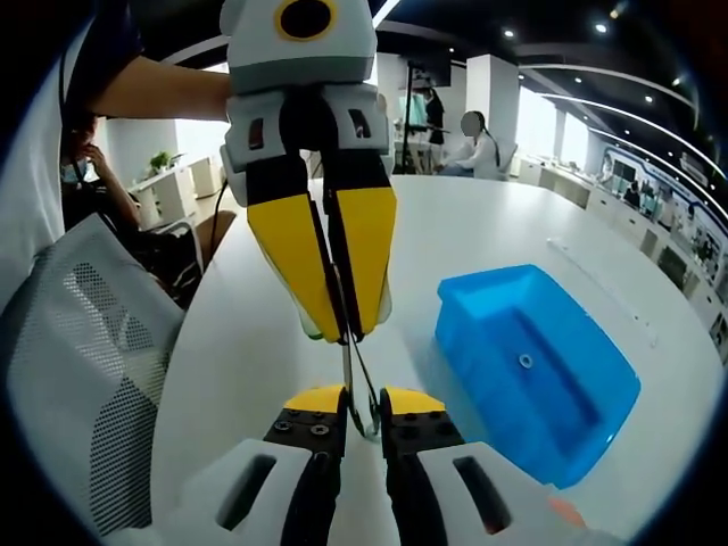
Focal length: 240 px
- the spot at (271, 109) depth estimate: 8.8 cm
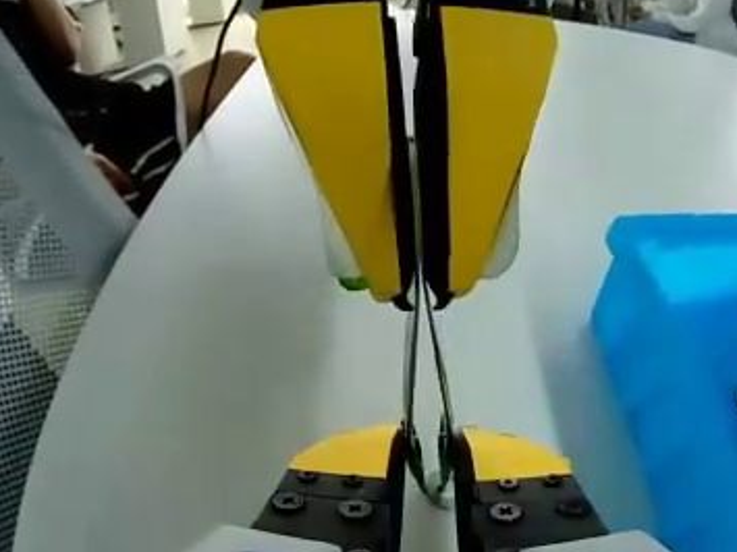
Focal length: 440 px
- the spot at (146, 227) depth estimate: 24.1 cm
